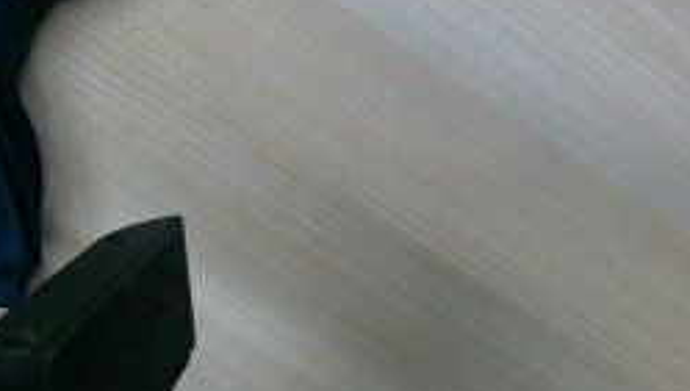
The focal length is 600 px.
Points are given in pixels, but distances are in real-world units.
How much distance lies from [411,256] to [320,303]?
2.5 cm

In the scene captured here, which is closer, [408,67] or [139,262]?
[139,262]

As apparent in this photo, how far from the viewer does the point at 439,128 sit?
0.489 ft

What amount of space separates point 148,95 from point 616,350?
13.2cm

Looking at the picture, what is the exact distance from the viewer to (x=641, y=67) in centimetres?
14.9

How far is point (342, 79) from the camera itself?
0.490 ft

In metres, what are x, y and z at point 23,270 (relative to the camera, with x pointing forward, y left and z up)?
(0.138, 0.070, -0.017)

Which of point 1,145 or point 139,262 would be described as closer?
point 139,262

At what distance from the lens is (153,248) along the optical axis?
8.5cm

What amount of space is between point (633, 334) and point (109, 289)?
0.128 metres

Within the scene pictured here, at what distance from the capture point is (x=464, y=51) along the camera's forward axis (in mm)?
149

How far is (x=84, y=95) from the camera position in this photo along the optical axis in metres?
0.150

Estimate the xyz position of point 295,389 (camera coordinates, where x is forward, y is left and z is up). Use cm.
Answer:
(14.8, 1.2, -4.7)

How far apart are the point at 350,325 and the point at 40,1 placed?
10.3cm

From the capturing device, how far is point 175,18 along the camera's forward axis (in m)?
0.150

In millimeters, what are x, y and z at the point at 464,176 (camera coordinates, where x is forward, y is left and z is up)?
(149, -30, 5)

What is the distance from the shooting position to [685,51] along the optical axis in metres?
0.149

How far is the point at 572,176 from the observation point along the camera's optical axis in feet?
0.487

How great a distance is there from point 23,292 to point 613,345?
0.142 meters

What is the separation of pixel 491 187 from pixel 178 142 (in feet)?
0.253

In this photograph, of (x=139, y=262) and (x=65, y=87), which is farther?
(x=65, y=87)
